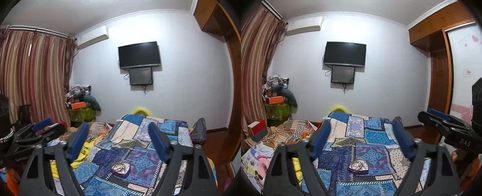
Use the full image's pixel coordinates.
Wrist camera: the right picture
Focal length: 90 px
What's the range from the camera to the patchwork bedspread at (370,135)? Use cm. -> Around 80.1 cm.
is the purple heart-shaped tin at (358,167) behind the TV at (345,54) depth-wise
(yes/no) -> No.
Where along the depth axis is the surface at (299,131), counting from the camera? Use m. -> Around 0.835 m.
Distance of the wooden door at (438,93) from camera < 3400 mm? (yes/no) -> Yes.
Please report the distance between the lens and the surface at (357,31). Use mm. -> Around 1494 mm.
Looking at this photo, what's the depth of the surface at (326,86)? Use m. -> Around 1.566 m.
